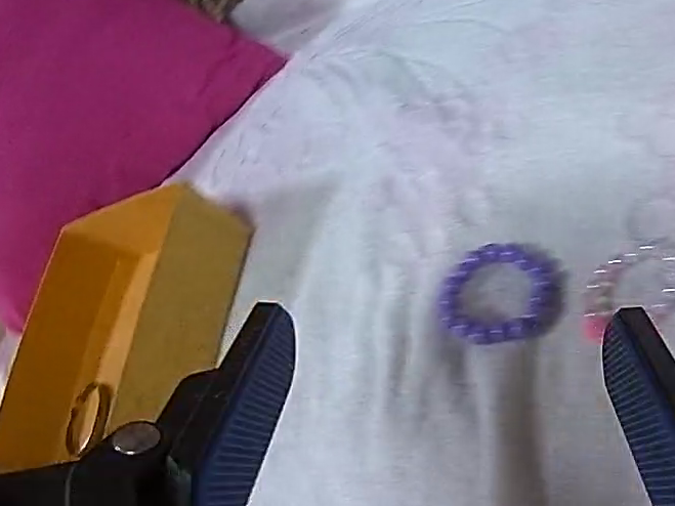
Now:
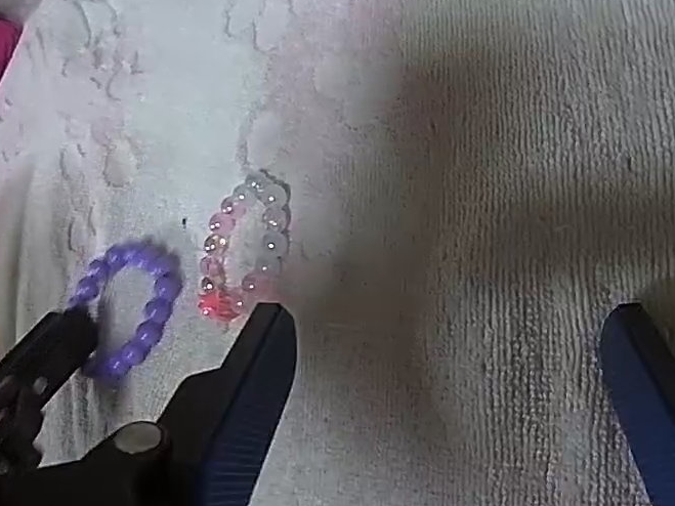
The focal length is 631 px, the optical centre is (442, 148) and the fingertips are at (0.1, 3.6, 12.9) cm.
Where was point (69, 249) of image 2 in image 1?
[387, 262]
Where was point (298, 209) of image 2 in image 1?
out of view
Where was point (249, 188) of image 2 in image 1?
[643, 249]
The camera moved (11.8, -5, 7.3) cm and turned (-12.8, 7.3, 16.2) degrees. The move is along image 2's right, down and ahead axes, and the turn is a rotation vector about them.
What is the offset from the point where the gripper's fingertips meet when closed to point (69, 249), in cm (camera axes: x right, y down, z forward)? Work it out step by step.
In image 1: (387, 262)
Lens distortion: too large to triangulate
Depth ≈ 26.2 cm
Right of the camera ≈ -17.9 cm
Down from the camera ≈ 4.9 cm
Offset = (right, down, depth) - fingertips = (-17.9, 4.9, 26.2) - (0.1, 3.6, 12.9) = (-18.0, 1.3, 13.3) cm
Would closing now pinch that exact spot? no
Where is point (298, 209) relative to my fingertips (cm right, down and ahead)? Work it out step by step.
In image 1: out of view, so can't triangulate
Depth ≈ 18.3 cm
Right of the camera = (x - centre x) × depth / focal length = (298 - 442) × 18.3 / 631 = -4.2 cm
Down from the camera = (y - centre y) × depth / focal length = (209 - 148) × 18.3 / 631 = 1.8 cm
Offset = (right, down, depth) - fingertips = (-4.2, 1.8, 18.3) - (0.1, 3.6, 12.9) = (-4.3, -1.8, 5.4) cm
Would closing now pinch that exact spot? no
